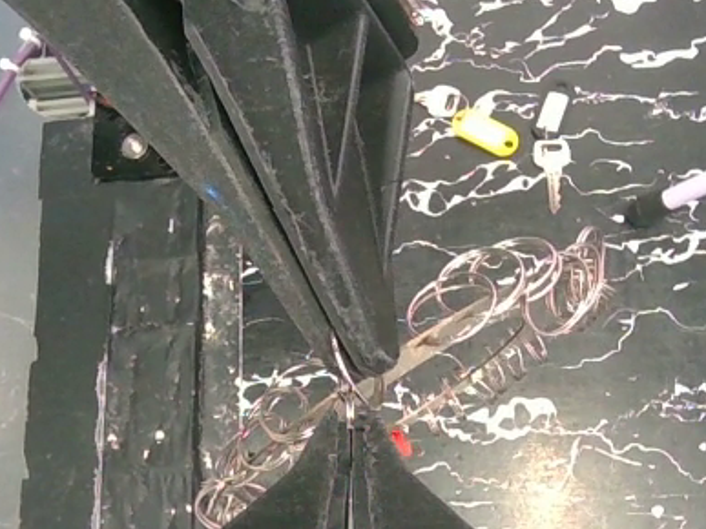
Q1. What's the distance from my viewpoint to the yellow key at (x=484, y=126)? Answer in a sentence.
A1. The yellow key at (x=484, y=126) lies at roughly 509 millimetres from the camera.

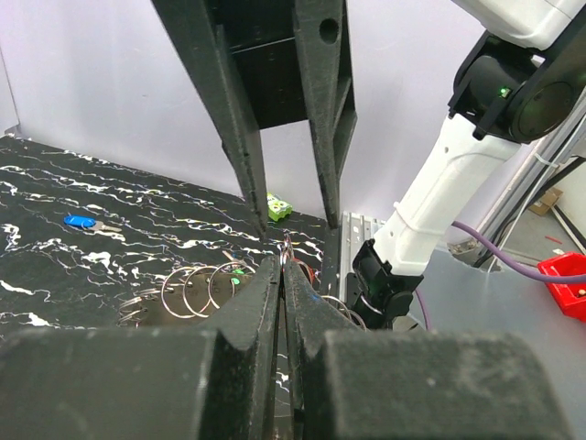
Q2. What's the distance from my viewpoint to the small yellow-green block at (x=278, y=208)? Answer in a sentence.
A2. The small yellow-green block at (x=278, y=208) lies at roughly 727 millimetres from the camera.

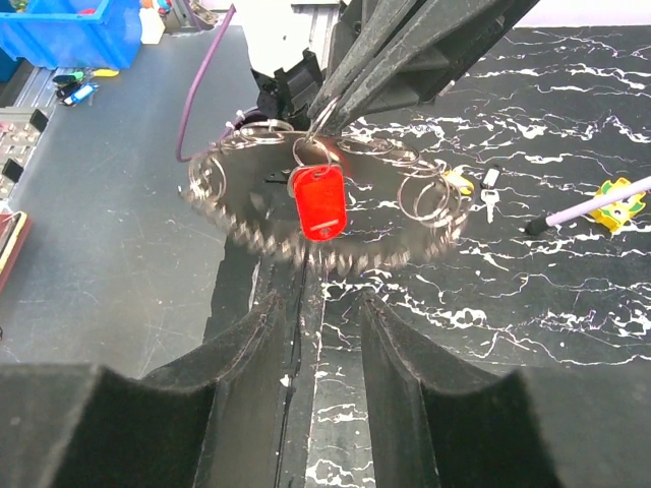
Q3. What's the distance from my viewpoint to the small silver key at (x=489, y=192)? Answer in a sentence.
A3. The small silver key at (x=489, y=192) lies at roughly 565 millimetres from the camera.

